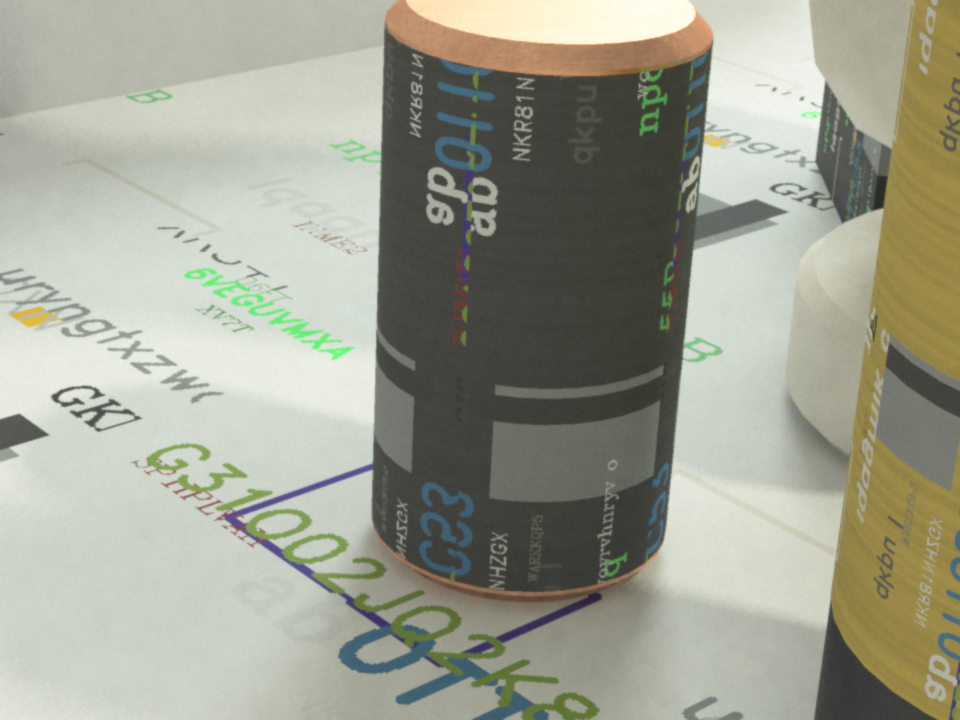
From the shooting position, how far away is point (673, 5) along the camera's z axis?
16.07 inches

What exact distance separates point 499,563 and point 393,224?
0.243 feet

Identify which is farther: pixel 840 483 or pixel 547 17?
pixel 840 483

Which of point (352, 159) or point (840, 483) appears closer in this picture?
point (840, 483)

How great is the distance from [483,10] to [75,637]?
150 millimetres

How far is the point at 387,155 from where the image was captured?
1.338 feet

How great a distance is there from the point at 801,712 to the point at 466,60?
143 mm

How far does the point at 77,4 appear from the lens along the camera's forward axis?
710 mm

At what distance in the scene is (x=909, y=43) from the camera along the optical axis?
315 mm

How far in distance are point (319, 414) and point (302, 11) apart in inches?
12.15

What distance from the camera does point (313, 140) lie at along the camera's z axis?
0.70m

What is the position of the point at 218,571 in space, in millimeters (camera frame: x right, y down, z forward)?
(-56, 46, 436)

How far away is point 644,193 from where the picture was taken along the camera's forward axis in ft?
1.29

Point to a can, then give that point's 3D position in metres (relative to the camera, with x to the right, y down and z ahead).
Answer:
(533, 286), at (0.010, -0.014, 0.395)

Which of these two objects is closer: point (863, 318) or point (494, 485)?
point (494, 485)

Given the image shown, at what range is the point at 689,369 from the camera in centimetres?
54.1

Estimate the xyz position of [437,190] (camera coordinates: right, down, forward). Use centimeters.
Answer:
(-0.8, -3.3, 39.5)

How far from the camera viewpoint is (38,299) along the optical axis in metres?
0.56
